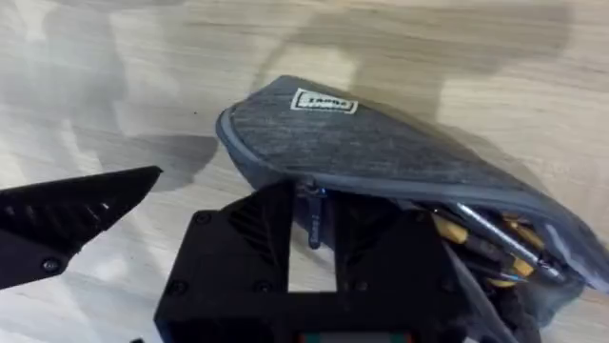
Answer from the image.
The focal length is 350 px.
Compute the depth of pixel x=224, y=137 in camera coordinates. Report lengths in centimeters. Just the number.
20.4
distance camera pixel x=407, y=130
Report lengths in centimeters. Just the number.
19.6
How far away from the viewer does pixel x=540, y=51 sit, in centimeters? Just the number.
21.1
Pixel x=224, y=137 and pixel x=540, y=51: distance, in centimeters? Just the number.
19.7
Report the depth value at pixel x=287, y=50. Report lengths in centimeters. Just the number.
23.8
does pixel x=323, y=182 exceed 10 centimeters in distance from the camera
yes
